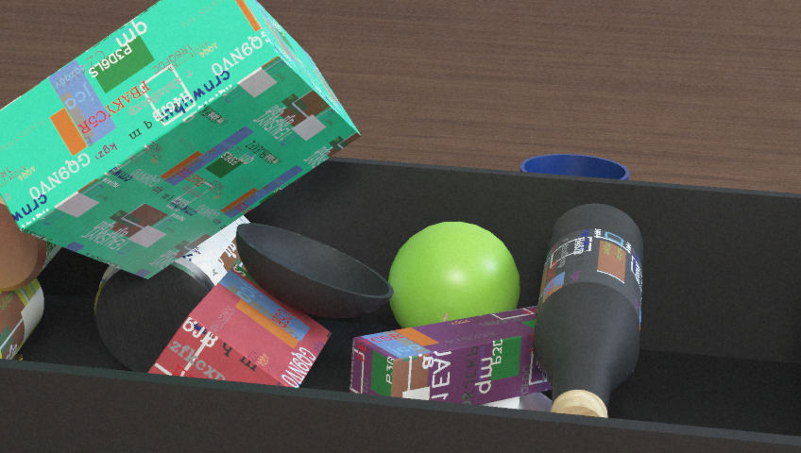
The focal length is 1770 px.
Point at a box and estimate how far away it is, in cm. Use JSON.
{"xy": [166, 133], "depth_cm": 89.7}
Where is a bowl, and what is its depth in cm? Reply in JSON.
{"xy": [314, 266], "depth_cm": 108.5}
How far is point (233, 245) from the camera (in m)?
1.161
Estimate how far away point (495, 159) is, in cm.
165.2
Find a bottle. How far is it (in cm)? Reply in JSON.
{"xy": [589, 308], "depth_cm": 97.5}
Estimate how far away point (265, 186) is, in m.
1.066
